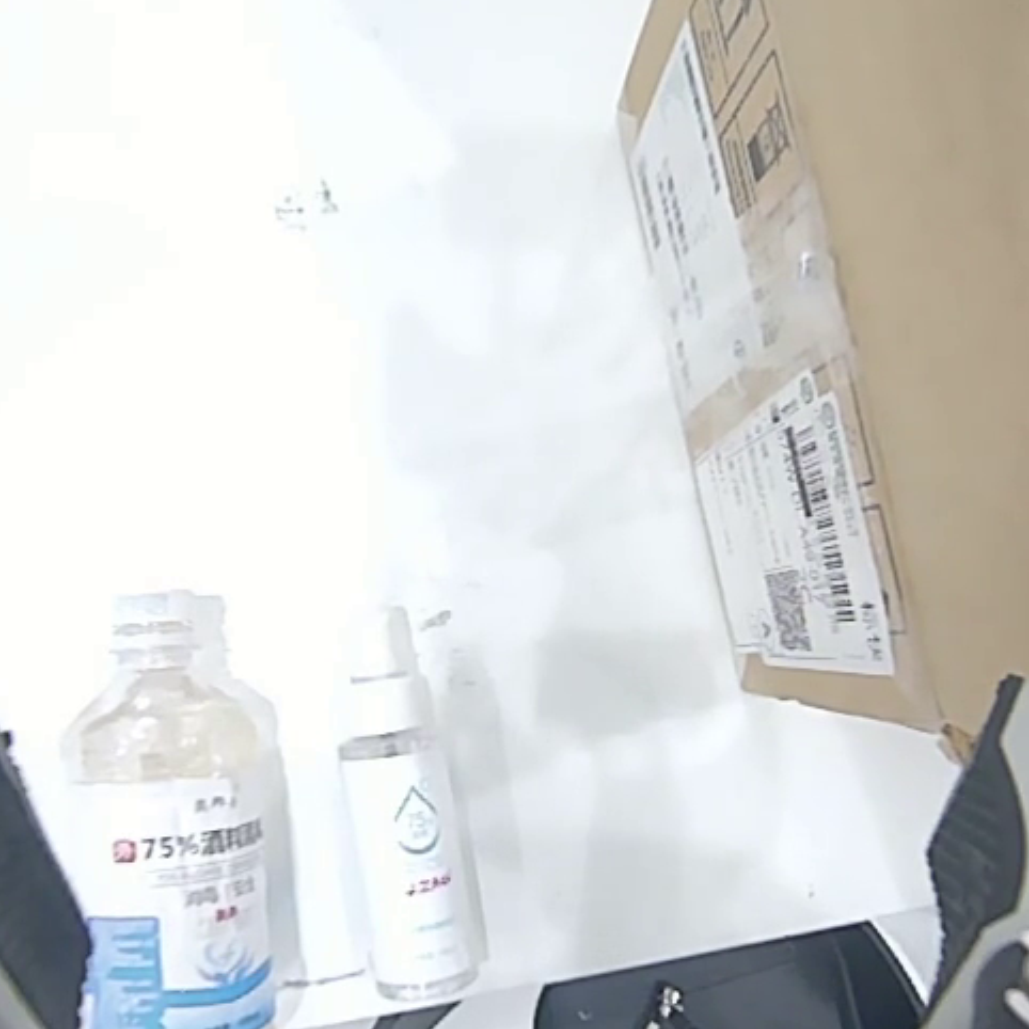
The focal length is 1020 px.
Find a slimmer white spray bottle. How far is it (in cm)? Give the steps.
Position in the image: (410, 865)
Opposite edges: (373, 609), (434, 1001)
Apparent size = sqrt((434 - 373)**2 + (1001 - 609)**2) = 397 px
Actual size ~ 14.6 cm
Depth = focal length * actual size / apparent size = 1020 * 14.6 / 397 = 37.5 cm
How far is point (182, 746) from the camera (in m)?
0.344
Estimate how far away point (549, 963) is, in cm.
40.3
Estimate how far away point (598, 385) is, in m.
0.401
